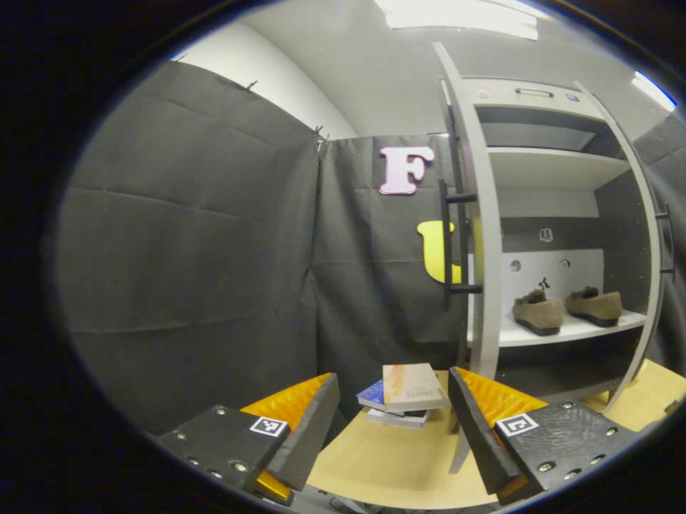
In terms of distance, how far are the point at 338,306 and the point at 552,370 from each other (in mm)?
1089

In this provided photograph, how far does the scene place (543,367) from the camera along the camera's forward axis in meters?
0.50

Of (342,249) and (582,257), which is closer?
(582,257)

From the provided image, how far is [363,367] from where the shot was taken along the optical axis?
1143 mm

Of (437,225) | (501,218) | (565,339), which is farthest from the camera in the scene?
(437,225)

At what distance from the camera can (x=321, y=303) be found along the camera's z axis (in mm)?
1271

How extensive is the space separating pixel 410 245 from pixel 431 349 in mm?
604

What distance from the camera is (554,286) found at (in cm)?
51.4

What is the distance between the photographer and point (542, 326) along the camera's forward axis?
33.4cm

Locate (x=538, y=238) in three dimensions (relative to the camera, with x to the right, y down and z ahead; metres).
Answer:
(0.639, -0.077, 0.553)

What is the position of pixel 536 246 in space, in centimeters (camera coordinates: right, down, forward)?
(63.1, -4.3, 55.8)

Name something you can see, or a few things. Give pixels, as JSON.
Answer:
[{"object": "pale wooden tabletop", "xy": [388, 465]}]

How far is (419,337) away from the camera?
102.4cm

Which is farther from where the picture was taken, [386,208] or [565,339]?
[386,208]

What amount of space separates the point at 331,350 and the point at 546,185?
1373mm

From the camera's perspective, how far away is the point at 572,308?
35.9 centimetres

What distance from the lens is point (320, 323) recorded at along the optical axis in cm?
126.5

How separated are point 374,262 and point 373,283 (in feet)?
0.41
